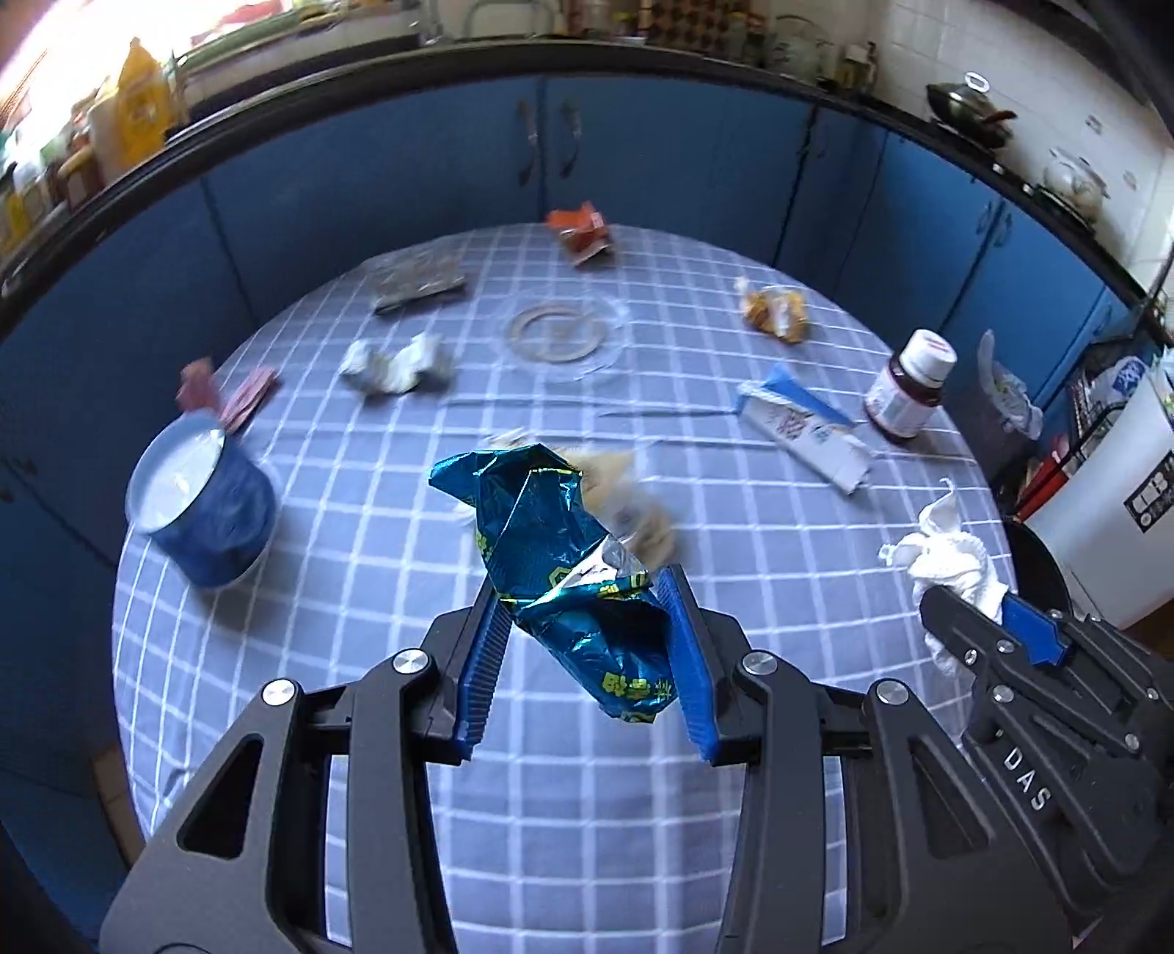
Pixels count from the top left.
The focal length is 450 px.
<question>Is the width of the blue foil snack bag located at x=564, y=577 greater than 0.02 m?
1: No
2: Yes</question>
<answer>2</answer>
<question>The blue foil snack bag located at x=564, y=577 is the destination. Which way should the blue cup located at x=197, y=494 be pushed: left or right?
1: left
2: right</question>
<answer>2</answer>
